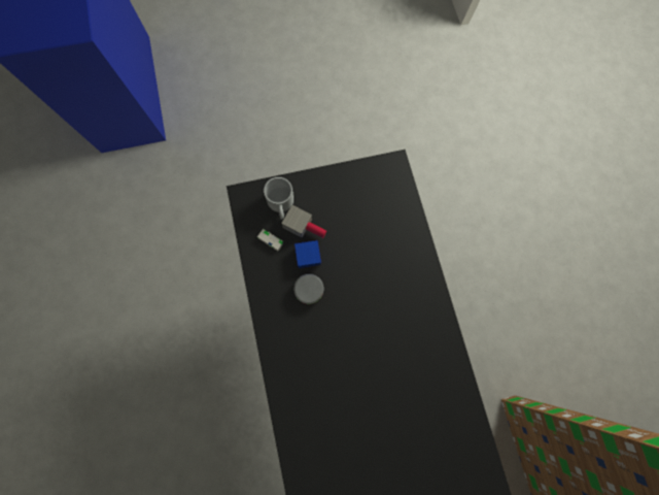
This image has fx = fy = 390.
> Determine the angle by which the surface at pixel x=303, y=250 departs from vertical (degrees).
90
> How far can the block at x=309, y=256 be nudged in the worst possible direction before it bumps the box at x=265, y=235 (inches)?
1.5
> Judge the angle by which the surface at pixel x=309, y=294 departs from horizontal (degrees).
0
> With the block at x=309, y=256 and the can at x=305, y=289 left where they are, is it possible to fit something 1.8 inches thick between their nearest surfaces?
Nope.
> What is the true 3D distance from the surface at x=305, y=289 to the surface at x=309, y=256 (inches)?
3.8
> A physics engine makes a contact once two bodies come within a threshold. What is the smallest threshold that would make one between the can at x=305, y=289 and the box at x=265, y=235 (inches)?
4.2
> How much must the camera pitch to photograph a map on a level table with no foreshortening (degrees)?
14
